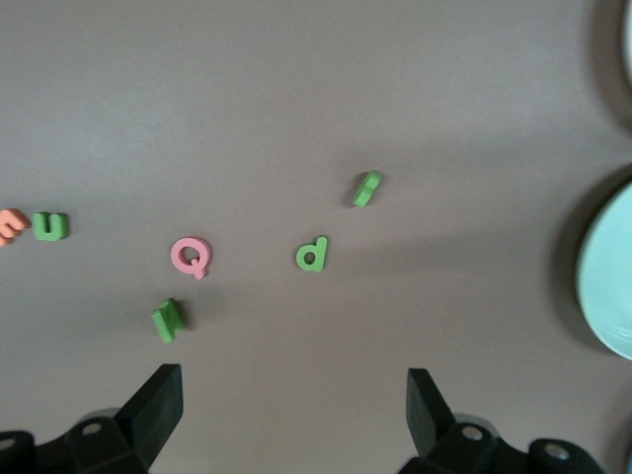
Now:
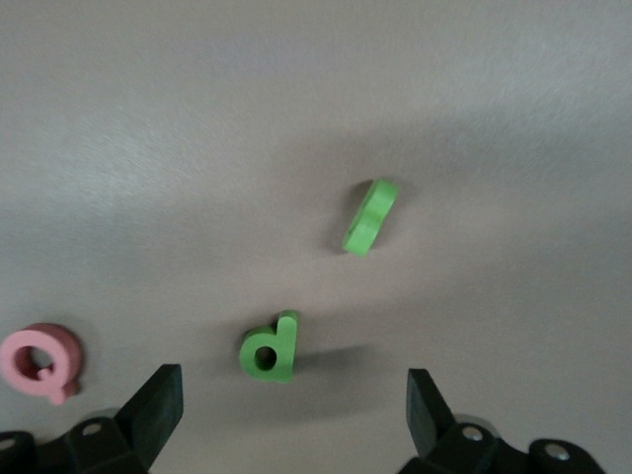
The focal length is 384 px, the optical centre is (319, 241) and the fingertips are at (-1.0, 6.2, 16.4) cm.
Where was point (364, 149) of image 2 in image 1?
[365, 156]
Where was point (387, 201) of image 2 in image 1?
[375, 182]
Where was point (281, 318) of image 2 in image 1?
[319, 238]
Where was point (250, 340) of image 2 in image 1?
[302, 248]
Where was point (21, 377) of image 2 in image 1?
[181, 263]
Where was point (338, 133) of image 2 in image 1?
[351, 147]
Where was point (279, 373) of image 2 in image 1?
[316, 266]
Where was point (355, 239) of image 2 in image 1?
[360, 199]
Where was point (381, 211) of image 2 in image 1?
[372, 187]
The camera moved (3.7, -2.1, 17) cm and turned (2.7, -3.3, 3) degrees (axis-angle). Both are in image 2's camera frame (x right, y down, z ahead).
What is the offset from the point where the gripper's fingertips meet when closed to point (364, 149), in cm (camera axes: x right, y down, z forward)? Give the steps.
In image 1: (365, 156)
Lens distortion: small, but the shift is too small to rely on once the turn is undone
Depth ≈ 16.2 cm
Right of the camera = (x − centre x) × depth / focal length = (364 − 319) × 16.2 / 384 = 1.9 cm
Down from the camera = (y − centre y) × depth / focal length = (149 − 241) × 16.2 / 384 = -3.9 cm
From the fingertips = (right, down, depth) − fingertips = (1.9, -3.9, 16.2) − (-1.0, 6.2, 16.4) = (2.9, -10.1, -0.2) cm
If I closed now, would that point be between the fingertips? no
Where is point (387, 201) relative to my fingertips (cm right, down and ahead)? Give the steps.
In image 1: (375, 182)
Lens distortion: small
With the camera's turn undone = (375, 182) rotated by (-2.7, 3.3, -3) degrees = (395, 196)
Parallax in x = 395 − 387 = 8 px, too small to triangulate
Depth ≈ 14.5 cm
Right of the camera = (x − centre x) × depth / focal length = (387 − 319) × 14.5 / 384 = 2.6 cm
Down from the camera = (y − centre y) × depth / focal length = (201 − 241) × 14.5 / 384 = -1.5 cm
From the fingertips = (right, down, depth) − fingertips = (2.6, -1.5, 14.5) − (-1.0, 6.2, 16.4) = (3.6, -7.7, -1.9) cm
If I closed now, would that point be between the fingertips? no
